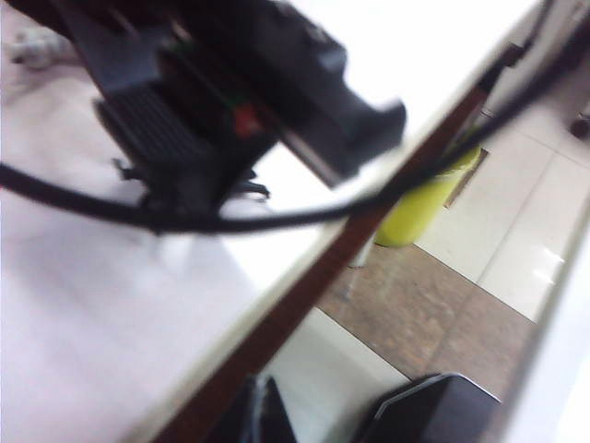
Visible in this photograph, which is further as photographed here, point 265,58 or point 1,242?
point 1,242

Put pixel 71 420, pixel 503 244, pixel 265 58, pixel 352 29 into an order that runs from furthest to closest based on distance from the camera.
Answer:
pixel 503 244, pixel 352 29, pixel 71 420, pixel 265 58

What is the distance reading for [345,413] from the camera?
0.833 m

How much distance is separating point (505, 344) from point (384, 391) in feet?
0.985

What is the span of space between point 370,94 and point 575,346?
155 mm

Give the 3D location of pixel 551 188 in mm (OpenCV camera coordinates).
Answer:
(714, -97, 1208)

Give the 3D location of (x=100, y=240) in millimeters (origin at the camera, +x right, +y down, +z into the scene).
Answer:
(-81, 7, 168)

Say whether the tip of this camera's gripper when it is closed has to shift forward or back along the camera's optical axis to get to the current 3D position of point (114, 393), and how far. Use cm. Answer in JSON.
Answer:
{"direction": "forward", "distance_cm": 4.2}

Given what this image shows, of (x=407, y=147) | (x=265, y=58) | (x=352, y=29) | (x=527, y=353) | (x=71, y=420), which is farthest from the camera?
(x=352, y=29)

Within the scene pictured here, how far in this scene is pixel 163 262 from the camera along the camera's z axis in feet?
0.540

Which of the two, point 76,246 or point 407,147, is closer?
point 76,246

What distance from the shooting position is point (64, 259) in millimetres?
162

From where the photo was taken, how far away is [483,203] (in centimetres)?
115.4

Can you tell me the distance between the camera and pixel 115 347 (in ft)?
0.476

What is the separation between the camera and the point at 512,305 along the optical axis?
98.9 cm

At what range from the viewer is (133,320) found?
151 mm

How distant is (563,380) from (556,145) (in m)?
1.393

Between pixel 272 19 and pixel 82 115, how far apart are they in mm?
153

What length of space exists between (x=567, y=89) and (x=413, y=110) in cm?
157.2

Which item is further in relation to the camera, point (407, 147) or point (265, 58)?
point (407, 147)

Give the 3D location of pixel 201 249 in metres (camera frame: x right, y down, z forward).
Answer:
(-0.041, 0.011, 0.169)

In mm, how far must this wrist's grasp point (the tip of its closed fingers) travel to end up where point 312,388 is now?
818

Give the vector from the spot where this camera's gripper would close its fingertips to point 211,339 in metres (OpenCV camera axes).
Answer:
(-0.023, 0.004, 0.055)

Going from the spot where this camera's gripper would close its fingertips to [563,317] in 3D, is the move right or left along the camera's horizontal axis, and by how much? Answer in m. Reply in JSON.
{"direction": "right", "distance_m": 0.108}

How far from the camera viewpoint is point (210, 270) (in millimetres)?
165

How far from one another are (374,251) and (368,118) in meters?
0.990

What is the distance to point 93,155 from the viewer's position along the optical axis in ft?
0.630
